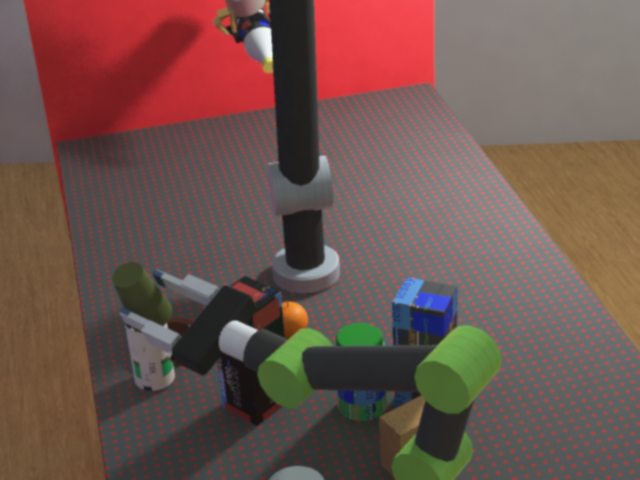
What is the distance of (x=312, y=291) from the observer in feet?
6.894

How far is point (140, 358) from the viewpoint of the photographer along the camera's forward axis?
1869mm

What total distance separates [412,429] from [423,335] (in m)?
0.146

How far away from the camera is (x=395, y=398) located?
72.03 inches

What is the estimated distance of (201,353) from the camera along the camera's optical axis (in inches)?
63.47

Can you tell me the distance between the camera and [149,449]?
179.7cm

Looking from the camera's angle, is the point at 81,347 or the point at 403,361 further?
the point at 81,347

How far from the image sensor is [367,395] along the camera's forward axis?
1.790 metres

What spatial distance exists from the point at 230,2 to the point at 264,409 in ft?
2.796

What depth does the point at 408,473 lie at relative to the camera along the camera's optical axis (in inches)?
59.57

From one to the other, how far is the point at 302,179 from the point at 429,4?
33.10 inches

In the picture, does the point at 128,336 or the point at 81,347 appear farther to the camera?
the point at 81,347

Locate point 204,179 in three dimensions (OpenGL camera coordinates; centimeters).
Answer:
(-23.2, 12.1, -246.1)

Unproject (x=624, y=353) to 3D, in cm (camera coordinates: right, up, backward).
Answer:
(47.8, -17.8, -192.4)

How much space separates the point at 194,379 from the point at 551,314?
0.594m

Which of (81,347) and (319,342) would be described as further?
(81,347)

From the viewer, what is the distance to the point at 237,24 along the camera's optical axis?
2.424m
